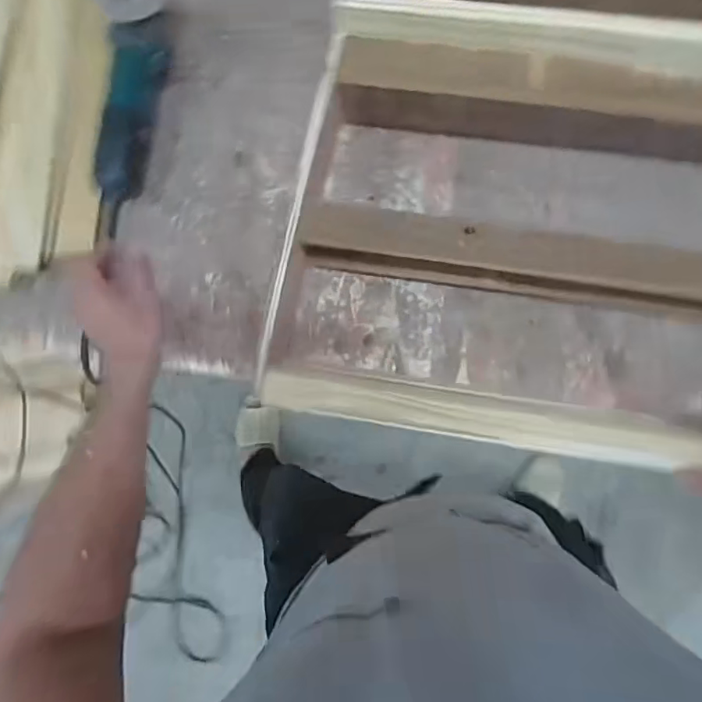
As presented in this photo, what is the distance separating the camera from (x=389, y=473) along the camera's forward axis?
1.433 meters

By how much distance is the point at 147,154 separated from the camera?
0.652 metres

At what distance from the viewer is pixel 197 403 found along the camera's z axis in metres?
1.403

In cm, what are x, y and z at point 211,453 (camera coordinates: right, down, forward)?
(-36.2, 25.7, 142.4)

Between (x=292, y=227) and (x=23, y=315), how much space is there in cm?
37.7

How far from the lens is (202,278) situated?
66.9 centimetres

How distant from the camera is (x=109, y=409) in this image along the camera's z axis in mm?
436

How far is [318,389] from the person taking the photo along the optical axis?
0.561 metres

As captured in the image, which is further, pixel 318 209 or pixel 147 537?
pixel 147 537

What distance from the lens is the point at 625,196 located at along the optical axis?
62.6cm

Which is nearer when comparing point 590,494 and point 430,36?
point 430,36

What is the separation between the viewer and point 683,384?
0.650 metres

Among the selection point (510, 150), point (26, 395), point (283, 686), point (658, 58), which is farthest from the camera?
point (26, 395)

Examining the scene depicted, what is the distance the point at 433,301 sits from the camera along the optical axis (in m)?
0.659

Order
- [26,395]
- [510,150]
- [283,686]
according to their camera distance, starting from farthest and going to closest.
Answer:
[26,395] → [510,150] → [283,686]

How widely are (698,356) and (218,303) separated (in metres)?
0.566

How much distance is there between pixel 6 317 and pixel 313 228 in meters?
0.410

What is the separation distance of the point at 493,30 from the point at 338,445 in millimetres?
1075

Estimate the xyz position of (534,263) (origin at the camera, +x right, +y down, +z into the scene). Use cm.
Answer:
(17.1, -8.4, 50.8)

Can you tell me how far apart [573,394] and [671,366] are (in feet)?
0.387

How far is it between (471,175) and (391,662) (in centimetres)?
56.5

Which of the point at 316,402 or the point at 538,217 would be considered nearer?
the point at 316,402

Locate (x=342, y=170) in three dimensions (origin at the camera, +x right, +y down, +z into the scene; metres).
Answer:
(-0.011, -0.232, 0.669)
